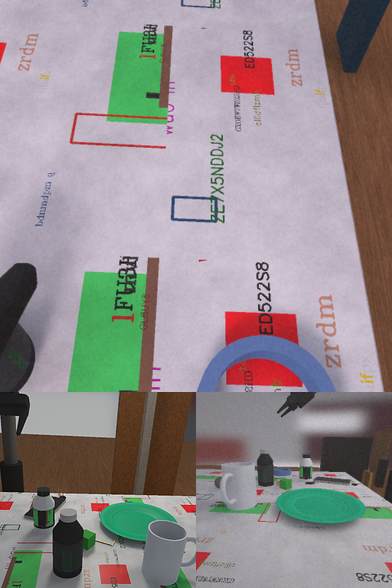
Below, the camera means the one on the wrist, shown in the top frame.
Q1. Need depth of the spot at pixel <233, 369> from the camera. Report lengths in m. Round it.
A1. 0.36 metres

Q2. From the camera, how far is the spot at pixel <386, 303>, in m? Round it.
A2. 1.06 metres

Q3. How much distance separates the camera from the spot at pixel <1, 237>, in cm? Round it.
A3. 40 centimetres

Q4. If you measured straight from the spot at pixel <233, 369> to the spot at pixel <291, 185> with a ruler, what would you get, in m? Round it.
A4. 0.17 metres

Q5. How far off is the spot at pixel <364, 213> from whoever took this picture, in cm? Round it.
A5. 118 centimetres

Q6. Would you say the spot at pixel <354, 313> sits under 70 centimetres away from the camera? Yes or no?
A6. Yes

